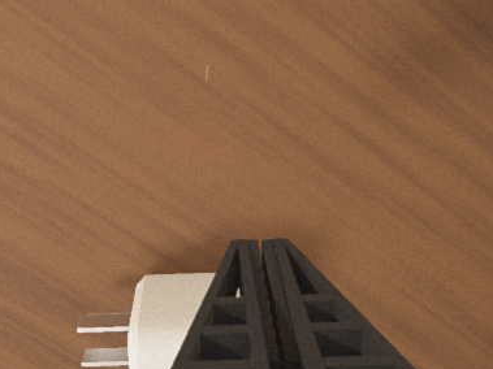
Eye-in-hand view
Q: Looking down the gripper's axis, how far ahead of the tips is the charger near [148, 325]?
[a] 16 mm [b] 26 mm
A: [b] 26 mm
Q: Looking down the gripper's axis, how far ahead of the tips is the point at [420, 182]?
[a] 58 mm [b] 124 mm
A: [a] 58 mm
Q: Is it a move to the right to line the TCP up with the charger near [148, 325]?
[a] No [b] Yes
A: [a] No
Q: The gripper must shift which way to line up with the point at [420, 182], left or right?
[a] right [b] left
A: [a] right
